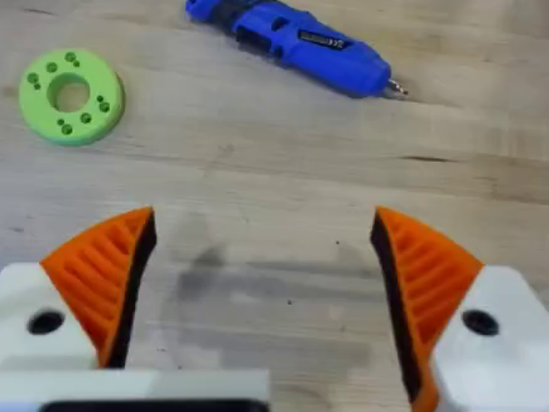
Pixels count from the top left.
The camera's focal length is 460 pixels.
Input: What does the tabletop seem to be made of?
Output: It seems to be made of wood.
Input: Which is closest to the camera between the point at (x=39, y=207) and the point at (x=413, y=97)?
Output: The point at (x=39, y=207) is nearer.
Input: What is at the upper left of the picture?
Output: It is a green ring-shaped disc with small holes in it.
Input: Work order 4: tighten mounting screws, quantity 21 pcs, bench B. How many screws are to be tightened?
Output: 21 pcs
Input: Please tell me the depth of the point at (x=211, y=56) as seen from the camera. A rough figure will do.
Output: Approximately 459 mm.
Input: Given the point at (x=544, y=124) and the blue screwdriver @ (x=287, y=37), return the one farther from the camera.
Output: The point at (x=544, y=124) is the farther one.
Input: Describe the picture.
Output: A gripper with two orange-and-white fingers is open above a light wooden surface holding a blue electric screwdriver and a green ring with small holes.
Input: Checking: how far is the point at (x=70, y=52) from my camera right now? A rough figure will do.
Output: 417 mm.
